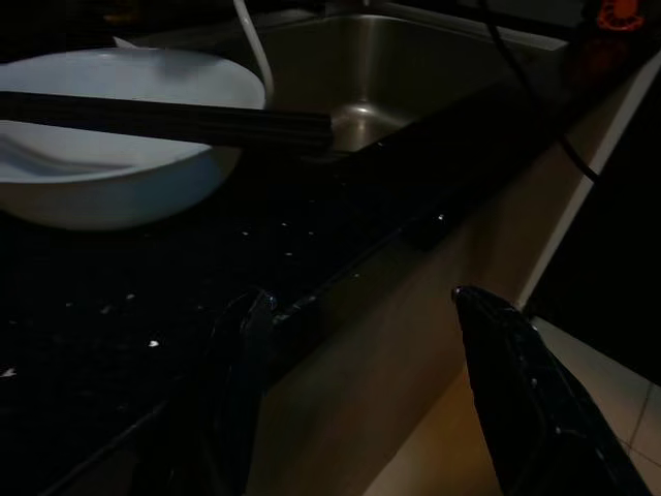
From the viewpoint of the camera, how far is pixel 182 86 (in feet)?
0.876

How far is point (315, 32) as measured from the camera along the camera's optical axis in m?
0.614

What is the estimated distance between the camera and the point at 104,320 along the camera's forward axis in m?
0.149

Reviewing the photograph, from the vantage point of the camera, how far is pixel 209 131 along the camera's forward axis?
0.183 metres

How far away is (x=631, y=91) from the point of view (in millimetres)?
640

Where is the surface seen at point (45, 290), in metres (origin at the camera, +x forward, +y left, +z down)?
(0.158, 0.113, 0.018)

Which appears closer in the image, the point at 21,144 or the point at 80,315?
the point at 80,315

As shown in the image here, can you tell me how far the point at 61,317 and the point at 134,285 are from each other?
0.027 meters

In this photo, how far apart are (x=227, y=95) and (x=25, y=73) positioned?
12.7cm

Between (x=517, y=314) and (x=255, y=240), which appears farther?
(x=255, y=240)

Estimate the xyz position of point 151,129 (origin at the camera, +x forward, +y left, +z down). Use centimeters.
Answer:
(18.6, 8.4, -5.3)

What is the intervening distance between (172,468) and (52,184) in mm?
156

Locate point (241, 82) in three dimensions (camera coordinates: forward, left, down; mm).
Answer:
(237, 54, -95)

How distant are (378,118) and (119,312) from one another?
2.045 ft

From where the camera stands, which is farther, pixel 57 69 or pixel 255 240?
pixel 57 69

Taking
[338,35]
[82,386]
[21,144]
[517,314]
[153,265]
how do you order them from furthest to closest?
1. [338,35]
2. [21,144]
3. [153,265]
4. [82,386]
5. [517,314]

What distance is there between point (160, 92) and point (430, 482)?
2.866ft

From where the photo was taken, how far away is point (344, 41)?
65.9 centimetres

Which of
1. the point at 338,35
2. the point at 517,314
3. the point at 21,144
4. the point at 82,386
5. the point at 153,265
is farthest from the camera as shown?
the point at 338,35

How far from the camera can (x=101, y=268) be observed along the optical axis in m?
0.170

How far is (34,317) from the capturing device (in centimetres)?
14.7

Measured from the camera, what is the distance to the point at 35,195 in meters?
0.176

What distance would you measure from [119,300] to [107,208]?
0.166 feet
